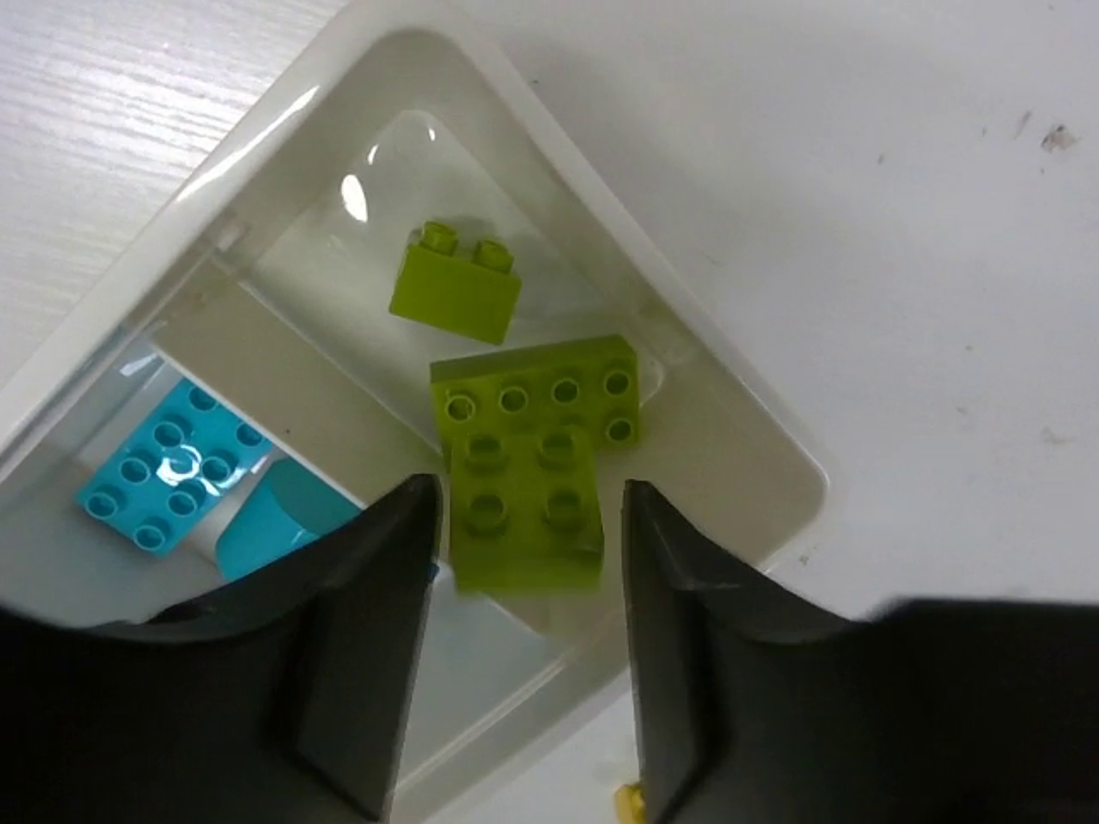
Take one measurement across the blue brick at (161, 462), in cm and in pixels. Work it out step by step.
Actual size: about 3.1 cm
Edges: (131, 434), (210, 507)
Size in the image = sqrt((210 - 131)^2 + (507 - 434)^2) = 108 px
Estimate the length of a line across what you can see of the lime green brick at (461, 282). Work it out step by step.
Actual size: about 3.1 cm
Edges: (402, 264), (515, 299)
Size in the image = sqrt((515 - 402)^2 + (299 - 264)^2) = 118 px
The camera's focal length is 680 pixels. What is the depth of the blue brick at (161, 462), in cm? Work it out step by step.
Distance = focal length * actual size / size in the image = 680 * 3.1 / 108 = 19.5 cm
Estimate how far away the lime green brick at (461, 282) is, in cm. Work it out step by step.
Distance = focal length * actual size / size in the image = 680 * 3.1 / 118 = 17.9 cm
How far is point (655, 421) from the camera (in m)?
0.23
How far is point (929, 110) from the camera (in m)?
0.21
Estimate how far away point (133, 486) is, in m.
0.20
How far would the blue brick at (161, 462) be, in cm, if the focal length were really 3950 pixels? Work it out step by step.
Distance = focal length * actual size / size in the image = 3950 * 3.1 / 108 = 113.4 cm
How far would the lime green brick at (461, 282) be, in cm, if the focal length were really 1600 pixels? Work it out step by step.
Distance = focal length * actual size / size in the image = 1600 * 3.1 / 118 = 42.0 cm
